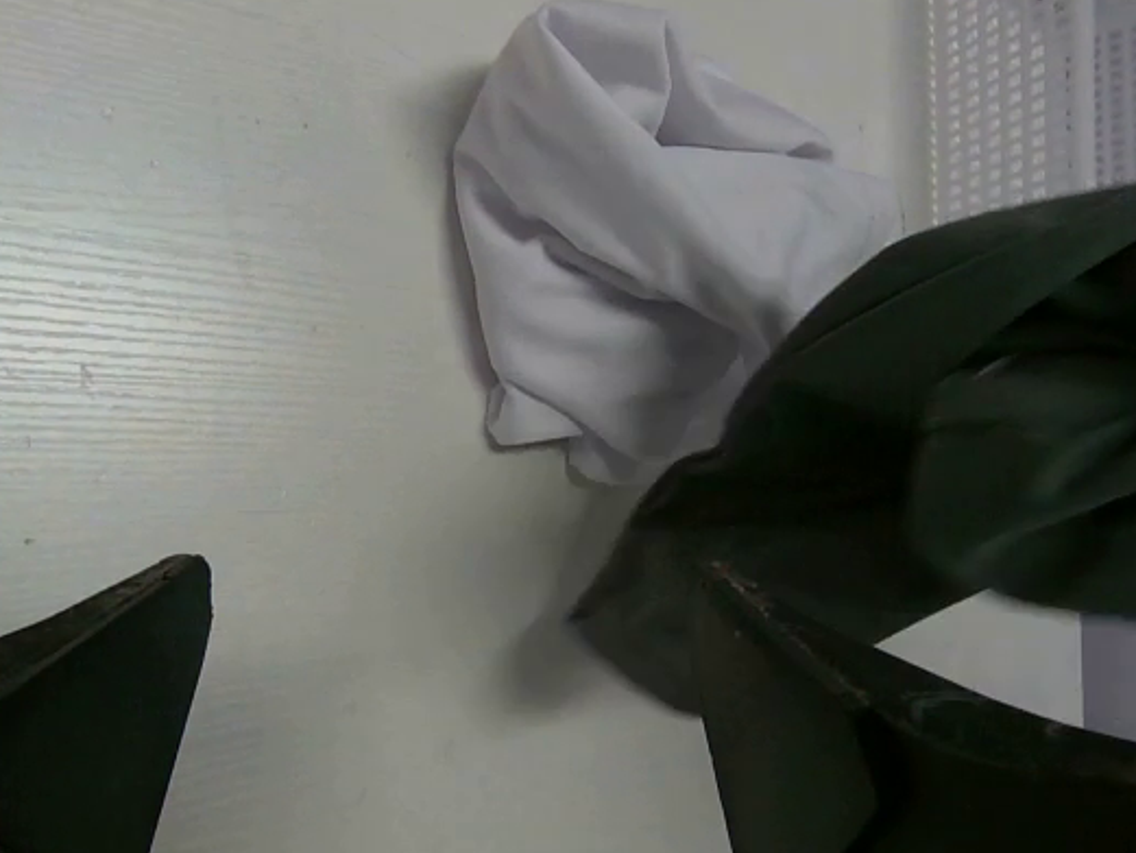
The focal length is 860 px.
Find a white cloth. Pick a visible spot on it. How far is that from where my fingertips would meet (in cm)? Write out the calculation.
Where the fingertips would meet: pixel (443, 578), depth ≈ 14.9 cm
White cloth: pixel (657, 221), depth ≈ 29.8 cm
Ahead = object depth - fingertip depth = 29.8 - 14.9 = 14.9 cm
Right of the fingertips ≈ 6.9 cm
Down from the fingertips ≈ -10.7 cm
Straight-line distance = √(ahead² + right² + down²) = √(14.9² + 6.9² + (-10.7)²) = 19.6 cm
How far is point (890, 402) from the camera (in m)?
0.186
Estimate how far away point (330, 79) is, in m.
0.309
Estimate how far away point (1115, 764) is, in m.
0.061
